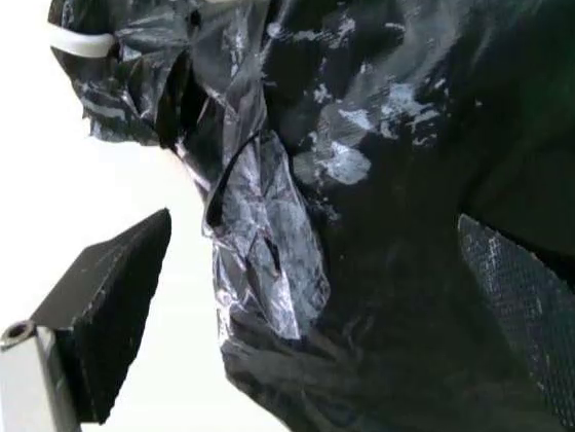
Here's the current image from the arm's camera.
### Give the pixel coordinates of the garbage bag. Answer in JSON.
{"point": [259, 232]}

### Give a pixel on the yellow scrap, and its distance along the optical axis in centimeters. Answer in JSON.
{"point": null, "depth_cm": null}

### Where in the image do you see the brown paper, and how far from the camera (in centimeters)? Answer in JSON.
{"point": null, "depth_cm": null}

